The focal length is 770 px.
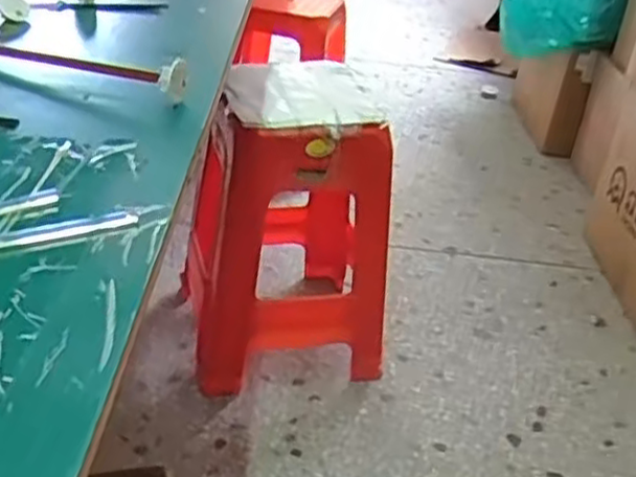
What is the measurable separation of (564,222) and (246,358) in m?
1.171

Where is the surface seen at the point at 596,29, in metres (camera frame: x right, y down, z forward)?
(0.816, -0.611, 2.308)

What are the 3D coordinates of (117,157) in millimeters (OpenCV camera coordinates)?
(-158, -64, 603)

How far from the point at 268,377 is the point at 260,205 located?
376mm

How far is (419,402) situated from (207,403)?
0.412 m

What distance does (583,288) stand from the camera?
76.60 inches

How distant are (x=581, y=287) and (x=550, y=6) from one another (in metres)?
1.085

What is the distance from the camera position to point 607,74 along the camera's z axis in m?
2.283

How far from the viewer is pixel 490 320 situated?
1760mm

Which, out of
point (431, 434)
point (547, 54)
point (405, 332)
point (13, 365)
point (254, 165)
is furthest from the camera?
point (547, 54)

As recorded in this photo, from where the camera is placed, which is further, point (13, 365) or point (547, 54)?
point (547, 54)

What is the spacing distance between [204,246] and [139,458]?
0.423m

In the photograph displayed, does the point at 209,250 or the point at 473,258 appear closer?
the point at 209,250

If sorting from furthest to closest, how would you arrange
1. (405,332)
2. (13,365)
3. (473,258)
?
(473,258)
(405,332)
(13,365)

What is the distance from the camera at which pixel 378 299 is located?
1.527m

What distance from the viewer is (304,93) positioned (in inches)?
56.94

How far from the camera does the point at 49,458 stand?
0.341m

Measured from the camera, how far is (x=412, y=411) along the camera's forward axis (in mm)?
1487

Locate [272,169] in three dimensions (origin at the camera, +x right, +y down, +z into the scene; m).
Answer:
(-0.078, -0.117, 1.318)

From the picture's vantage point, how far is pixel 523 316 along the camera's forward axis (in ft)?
5.919

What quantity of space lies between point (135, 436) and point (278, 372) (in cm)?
30.9

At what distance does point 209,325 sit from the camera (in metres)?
1.428

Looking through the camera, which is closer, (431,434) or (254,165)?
(254,165)
